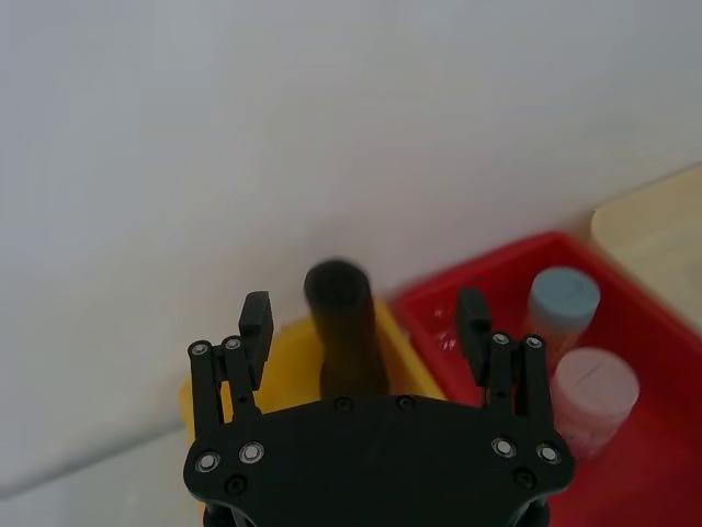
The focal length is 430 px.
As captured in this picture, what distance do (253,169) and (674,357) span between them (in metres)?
0.332

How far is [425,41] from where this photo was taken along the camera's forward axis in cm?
25.8

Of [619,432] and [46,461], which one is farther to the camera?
[46,461]

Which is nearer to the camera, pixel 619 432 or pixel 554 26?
pixel 554 26

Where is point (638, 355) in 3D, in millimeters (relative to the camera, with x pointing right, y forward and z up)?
(237, 350, -74)

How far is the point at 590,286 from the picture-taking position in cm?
34.1

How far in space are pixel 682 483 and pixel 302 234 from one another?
33.0 cm

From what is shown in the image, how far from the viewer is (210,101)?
0.231 meters

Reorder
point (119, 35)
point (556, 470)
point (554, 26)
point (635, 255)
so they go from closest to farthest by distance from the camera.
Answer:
point (556, 470), point (119, 35), point (554, 26), point (635, 255)

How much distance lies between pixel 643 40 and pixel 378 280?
0.272 meters

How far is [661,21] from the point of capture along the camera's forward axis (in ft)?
1.035

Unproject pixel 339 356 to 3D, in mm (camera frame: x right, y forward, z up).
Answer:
(-7, 293, -62)

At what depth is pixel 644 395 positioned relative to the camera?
354 mm

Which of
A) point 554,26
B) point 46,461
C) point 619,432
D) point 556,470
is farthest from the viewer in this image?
point 46,461

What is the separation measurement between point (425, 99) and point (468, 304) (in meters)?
0.168

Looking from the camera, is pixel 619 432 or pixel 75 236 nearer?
pixel 75 236

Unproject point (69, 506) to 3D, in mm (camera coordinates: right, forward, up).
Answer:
(-239, 364, -206)

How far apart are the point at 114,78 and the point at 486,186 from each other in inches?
10.64

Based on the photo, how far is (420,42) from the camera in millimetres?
257

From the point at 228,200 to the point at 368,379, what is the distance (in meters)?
0.163

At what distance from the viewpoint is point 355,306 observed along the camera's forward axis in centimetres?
26.0

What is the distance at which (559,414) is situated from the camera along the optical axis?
30.1 centimetres

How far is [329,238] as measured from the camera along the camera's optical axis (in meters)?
0.330
